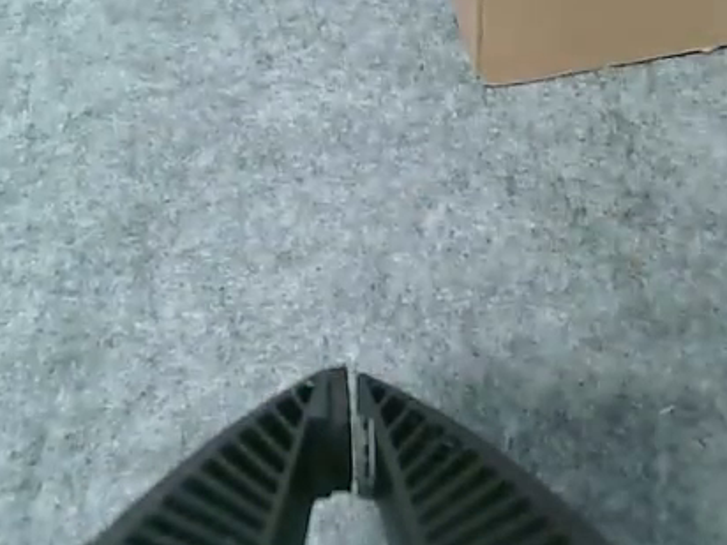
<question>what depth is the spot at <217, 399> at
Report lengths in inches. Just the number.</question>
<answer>7.5</answer>
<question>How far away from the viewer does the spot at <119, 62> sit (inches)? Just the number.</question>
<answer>9.6</answer>
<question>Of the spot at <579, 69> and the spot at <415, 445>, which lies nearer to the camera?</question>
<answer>spot at <415, 445></answer>
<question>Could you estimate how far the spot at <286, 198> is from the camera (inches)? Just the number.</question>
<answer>8.5</answer>
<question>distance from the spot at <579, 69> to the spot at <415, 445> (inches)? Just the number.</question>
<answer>6.0</answer>
